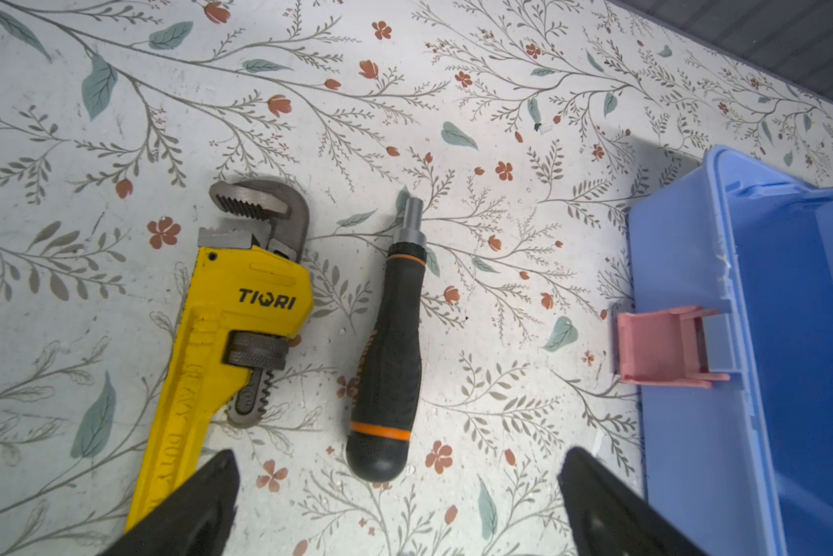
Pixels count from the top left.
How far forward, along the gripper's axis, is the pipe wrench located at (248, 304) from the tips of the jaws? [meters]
Approx. 0.082 m

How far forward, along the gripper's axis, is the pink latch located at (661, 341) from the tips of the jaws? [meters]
Approx. 0.118 m

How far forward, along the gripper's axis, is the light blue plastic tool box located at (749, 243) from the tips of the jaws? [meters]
Approx. 0.225 m

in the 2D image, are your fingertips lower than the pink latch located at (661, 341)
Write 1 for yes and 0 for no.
1

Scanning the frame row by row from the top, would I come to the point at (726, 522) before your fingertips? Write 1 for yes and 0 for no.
0

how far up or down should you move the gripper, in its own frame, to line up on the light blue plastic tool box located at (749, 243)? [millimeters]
23 mm down

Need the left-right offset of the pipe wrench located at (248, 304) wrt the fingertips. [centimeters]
7.5 cm to the left

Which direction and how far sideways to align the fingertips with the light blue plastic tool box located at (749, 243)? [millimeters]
332 mm to the right

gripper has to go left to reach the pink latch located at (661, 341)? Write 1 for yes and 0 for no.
0

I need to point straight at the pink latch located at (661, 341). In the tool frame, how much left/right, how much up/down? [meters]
0.179 m to the right, 0.047 m down

